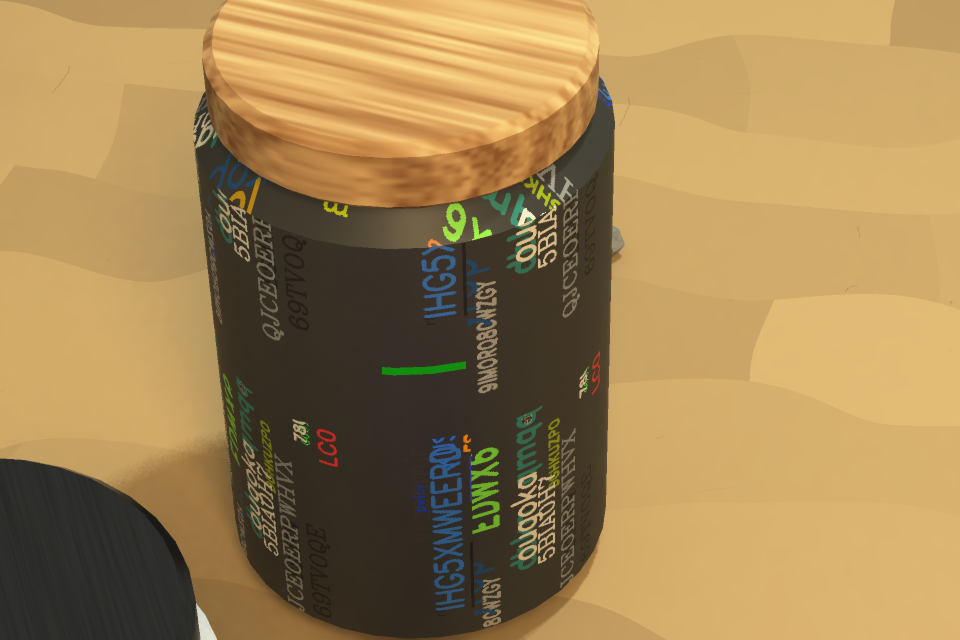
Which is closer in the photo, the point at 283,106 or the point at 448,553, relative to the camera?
the point at 283,106

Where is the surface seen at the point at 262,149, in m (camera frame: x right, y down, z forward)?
(-0.039, -0.031, 0.451)

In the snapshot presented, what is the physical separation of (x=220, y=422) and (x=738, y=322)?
127 millimetres

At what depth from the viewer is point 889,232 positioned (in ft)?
2.06

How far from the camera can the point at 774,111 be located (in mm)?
669

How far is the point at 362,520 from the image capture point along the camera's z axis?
0.50 m

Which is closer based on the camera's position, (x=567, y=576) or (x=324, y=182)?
(x=324, y=182)

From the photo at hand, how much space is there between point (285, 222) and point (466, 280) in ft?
0.11

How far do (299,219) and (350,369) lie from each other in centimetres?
3.3

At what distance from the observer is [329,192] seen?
44.9 cm

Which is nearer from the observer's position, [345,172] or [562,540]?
[345,172]

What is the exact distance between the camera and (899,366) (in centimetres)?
58.9

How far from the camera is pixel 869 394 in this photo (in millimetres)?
581

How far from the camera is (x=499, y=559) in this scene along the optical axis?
1.664 ft

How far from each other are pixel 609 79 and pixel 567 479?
201 mm

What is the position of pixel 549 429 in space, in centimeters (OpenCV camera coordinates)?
(1.4, 2.2, 49.4)

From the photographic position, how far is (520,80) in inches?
17.94
